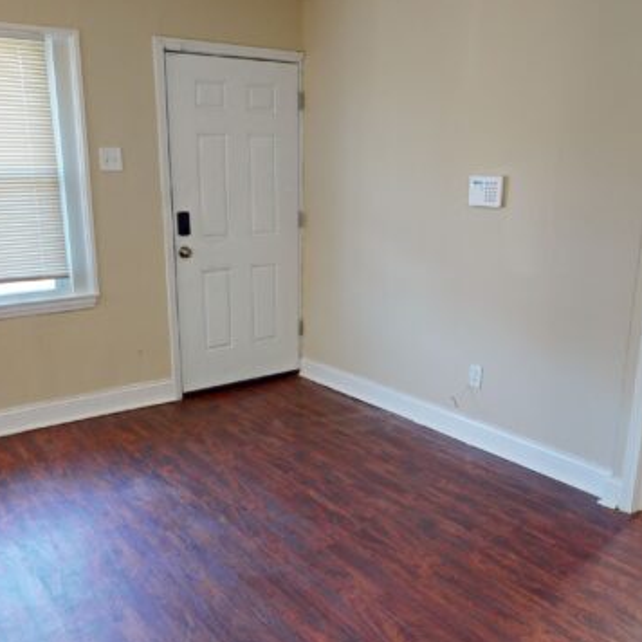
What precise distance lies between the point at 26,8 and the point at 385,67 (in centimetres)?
185

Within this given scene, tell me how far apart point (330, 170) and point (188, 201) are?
0.92 metres

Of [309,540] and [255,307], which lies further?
[255,307]

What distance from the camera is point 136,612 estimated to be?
2.14 meters

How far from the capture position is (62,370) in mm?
3714

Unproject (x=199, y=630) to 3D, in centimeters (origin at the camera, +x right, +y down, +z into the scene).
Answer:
(-39, 99, 205)

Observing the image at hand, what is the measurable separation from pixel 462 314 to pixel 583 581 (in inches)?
60.9

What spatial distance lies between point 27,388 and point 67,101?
1.55 meters

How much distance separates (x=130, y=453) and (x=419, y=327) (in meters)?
1.72

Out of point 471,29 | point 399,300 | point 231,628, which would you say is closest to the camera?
point 231,628

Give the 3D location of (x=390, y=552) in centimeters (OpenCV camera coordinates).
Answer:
(27, 89, 249)

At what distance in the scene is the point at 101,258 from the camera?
3739 mm

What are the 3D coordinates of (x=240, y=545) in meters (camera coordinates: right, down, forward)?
(-0.31, 0.88, 2.53)

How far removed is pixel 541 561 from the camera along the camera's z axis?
95.8 inches

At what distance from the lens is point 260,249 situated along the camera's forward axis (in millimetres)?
4335

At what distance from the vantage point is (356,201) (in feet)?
13.4

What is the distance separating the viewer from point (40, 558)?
2.44 meters

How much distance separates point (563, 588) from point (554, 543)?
293mm

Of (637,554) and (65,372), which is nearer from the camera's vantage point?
(637,554)

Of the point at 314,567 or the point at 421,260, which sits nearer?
the point at 314,567

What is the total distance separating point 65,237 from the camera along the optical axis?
364cm

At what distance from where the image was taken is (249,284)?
4330 millimetres

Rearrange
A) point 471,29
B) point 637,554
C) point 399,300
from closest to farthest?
point 637,554
point 471,29
point 399,300
